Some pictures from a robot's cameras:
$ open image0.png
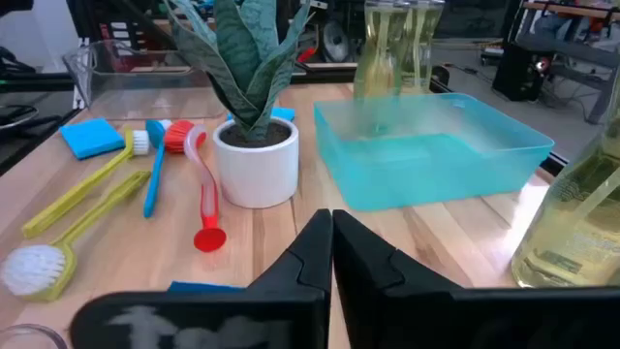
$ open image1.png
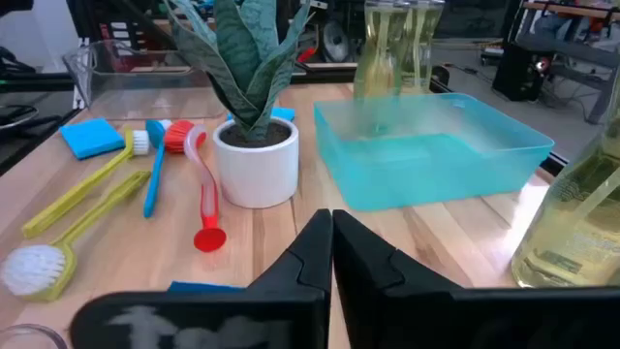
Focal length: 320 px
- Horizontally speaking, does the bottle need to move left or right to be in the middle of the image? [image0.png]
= left
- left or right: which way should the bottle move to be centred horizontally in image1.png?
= left
